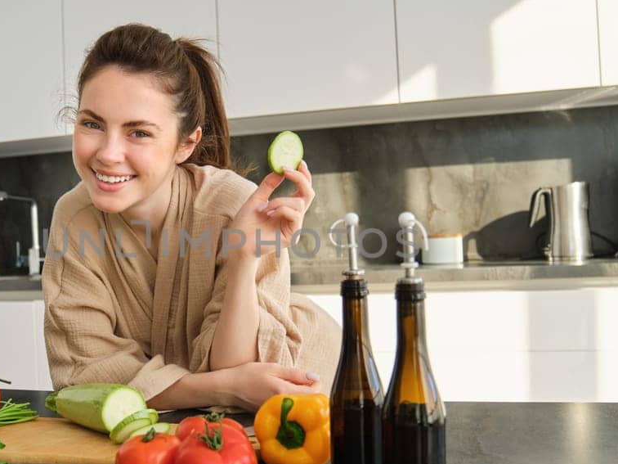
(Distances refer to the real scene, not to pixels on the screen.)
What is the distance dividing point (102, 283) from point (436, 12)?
1879 millimetres

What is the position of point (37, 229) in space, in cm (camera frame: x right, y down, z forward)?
(-130, -1, 346)

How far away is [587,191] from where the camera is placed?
301 centimetres

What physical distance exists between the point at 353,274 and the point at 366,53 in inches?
89.5

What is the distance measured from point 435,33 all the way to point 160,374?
6.63 ft

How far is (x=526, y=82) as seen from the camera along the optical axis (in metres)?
2.80

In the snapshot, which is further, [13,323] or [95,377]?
[13,323]

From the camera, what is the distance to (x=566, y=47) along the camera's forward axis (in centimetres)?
278

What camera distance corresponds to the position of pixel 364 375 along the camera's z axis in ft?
2.50

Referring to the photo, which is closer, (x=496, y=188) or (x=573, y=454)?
(x=573, y=454)

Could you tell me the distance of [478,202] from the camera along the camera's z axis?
3230mm

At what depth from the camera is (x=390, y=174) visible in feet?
10.8

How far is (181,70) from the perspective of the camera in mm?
1426

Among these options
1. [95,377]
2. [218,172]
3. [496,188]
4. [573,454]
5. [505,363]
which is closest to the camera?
[573,454]

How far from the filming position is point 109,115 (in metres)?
1.30

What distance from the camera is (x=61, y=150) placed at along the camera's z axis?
11.6 feet

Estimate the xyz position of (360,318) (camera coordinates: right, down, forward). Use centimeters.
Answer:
(5, 9, 77)

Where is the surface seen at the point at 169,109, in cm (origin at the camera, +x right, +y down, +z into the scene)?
(-26, -23, 138)

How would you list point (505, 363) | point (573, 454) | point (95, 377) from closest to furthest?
1. point (573, 454)
2. point (95, 377)
3. point (505, 363)

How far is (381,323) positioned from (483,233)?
0.83 m

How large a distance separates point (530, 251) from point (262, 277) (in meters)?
2.03

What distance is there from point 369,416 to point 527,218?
8.57 feet

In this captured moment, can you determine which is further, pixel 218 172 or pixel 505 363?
pixel 505 363
